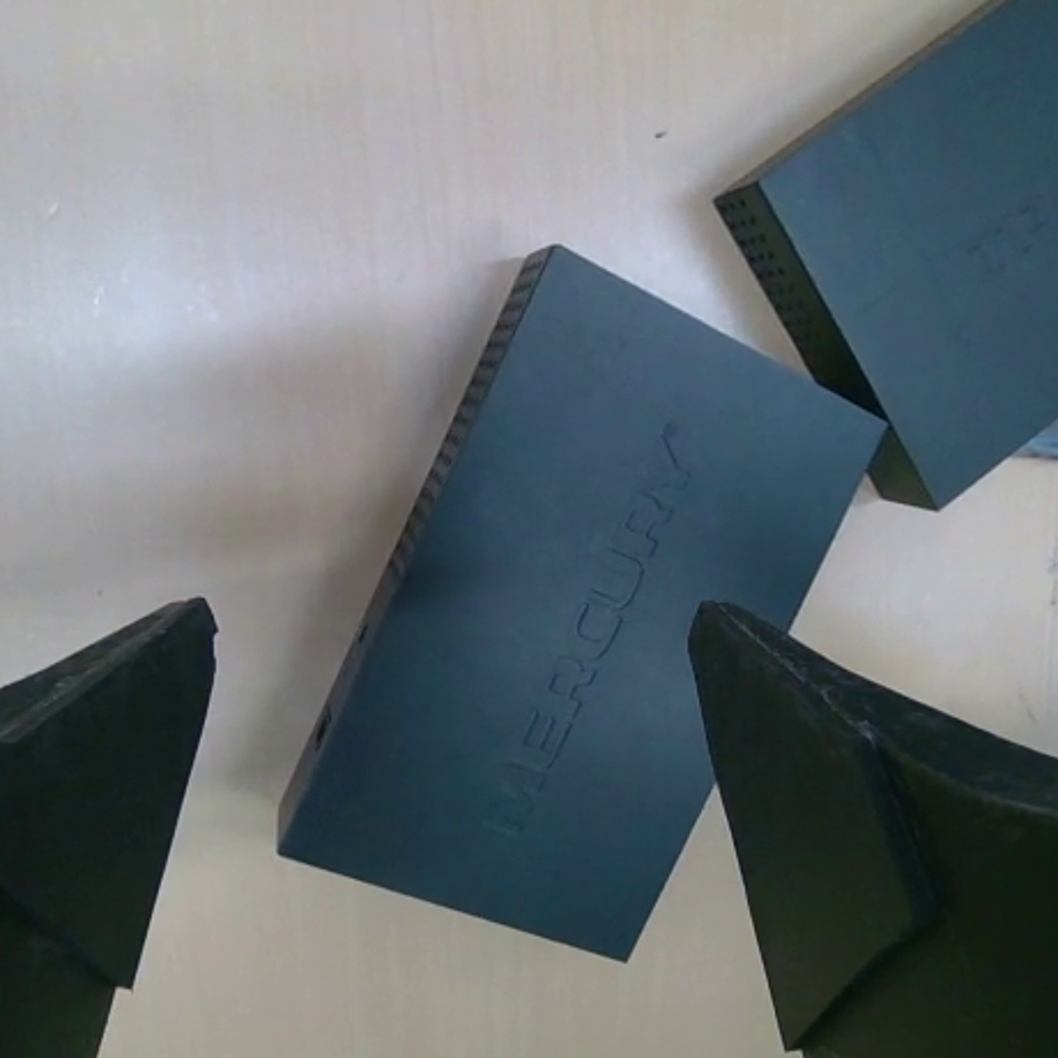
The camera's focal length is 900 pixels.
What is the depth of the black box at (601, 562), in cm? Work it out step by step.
True size ≈ 15.5 cm
Endpoints: (439, 903), (712, 332)
Apparent size = sqrt((712 - 439)^2 + (903 - 332)^2) = 633 px
Distance from the camera = focal length * true size / apparent size = 900 * 15.5 / 633 = 22.0 cm
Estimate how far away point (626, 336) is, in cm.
20.9
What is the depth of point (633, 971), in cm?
26.8
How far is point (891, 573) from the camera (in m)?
0.26
